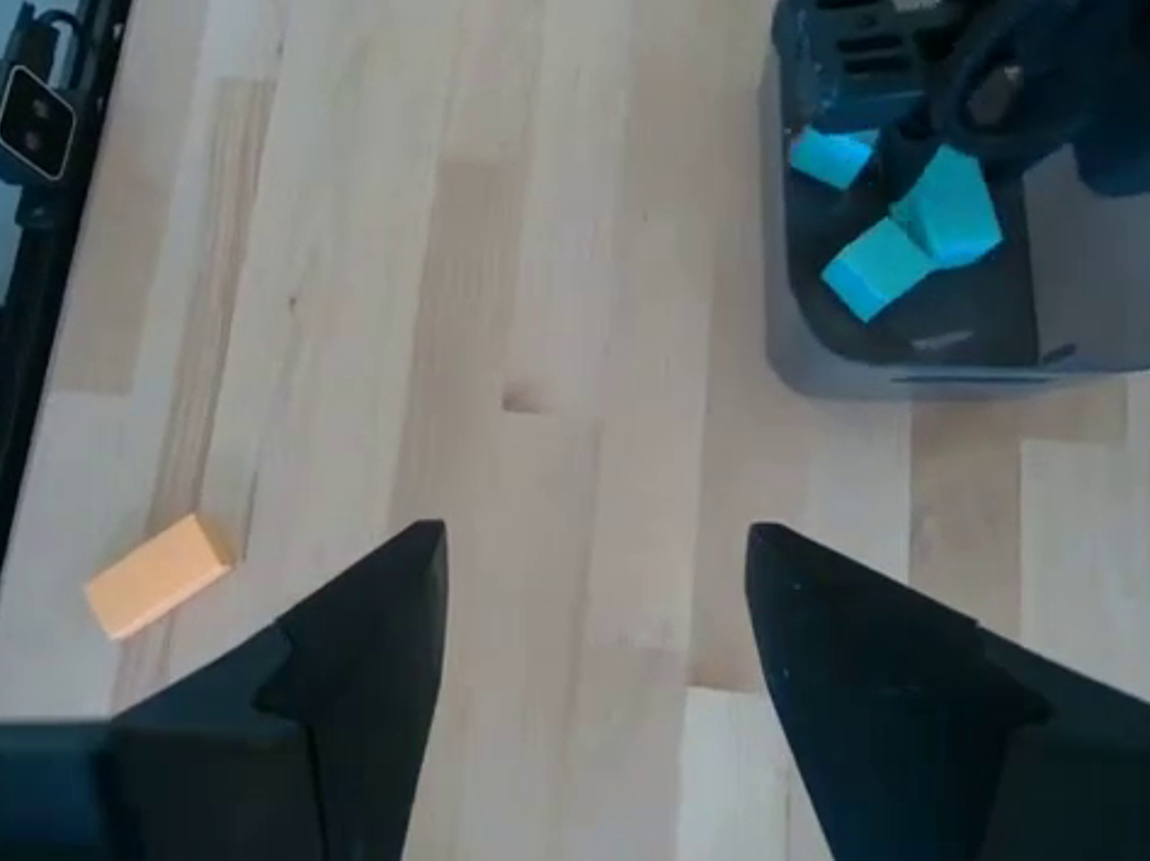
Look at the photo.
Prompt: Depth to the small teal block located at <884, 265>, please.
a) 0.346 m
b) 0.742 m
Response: a

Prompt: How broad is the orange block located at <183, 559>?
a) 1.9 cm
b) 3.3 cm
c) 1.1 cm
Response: b

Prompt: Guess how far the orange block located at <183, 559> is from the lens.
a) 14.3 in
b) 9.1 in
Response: a

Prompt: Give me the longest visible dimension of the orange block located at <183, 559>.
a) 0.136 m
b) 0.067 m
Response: b

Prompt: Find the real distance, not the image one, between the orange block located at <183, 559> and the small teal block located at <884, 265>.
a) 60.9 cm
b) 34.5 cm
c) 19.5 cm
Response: b

